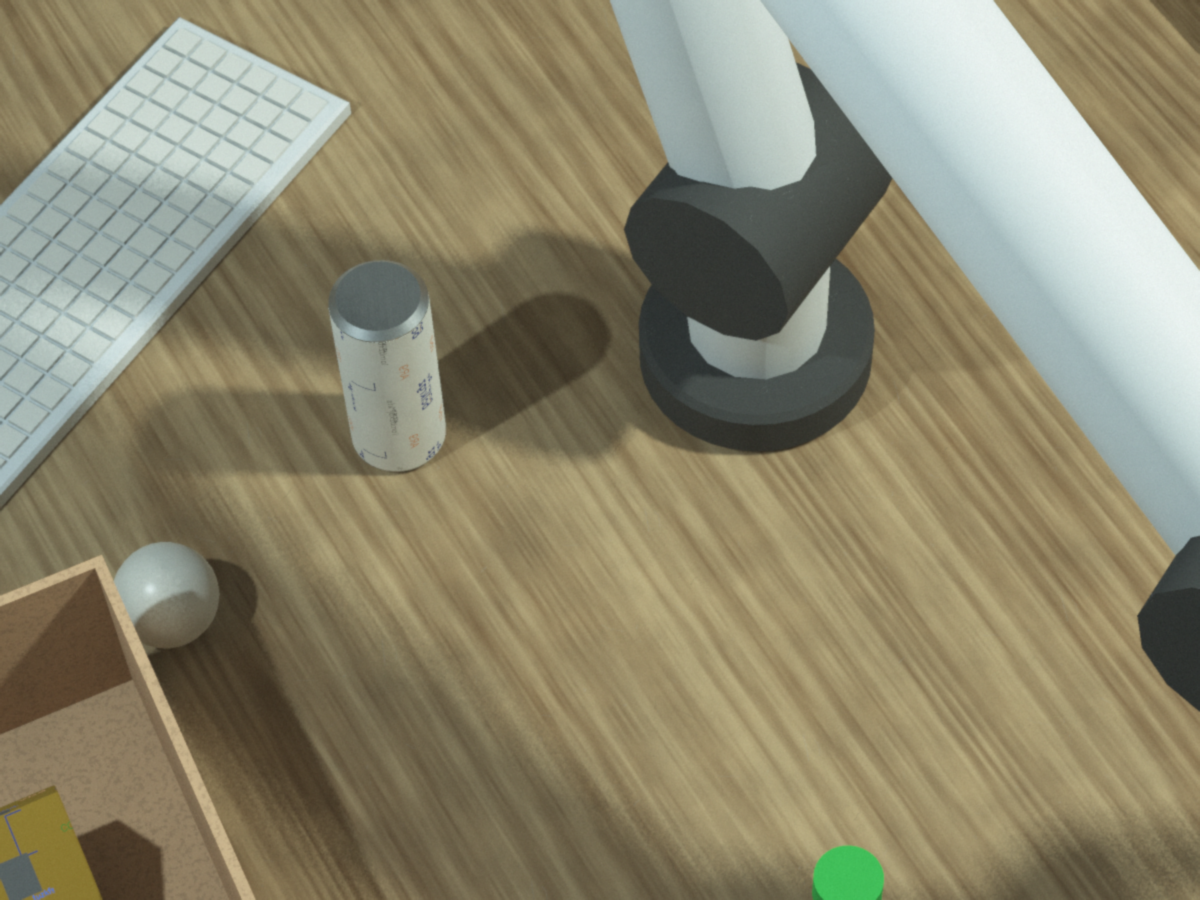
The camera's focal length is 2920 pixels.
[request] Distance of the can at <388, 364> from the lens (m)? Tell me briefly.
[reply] Around 1.54 meters.
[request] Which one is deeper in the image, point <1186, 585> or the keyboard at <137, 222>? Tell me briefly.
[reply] The keyboard at <137, 222>.
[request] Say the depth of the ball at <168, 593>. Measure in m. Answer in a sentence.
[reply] I'd say 1.53 meters.
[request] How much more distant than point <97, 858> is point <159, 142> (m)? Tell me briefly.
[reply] Something like 0.24 meters.
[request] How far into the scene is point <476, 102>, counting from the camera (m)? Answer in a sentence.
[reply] The camera is 1.78 meters from point <476, 102>.
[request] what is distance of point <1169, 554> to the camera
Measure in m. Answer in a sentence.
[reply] Its depth is about 1.59 meters.
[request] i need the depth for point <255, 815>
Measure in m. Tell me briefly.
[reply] 1.52 meters.
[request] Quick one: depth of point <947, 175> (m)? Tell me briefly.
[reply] 1.20 meters from the camera.
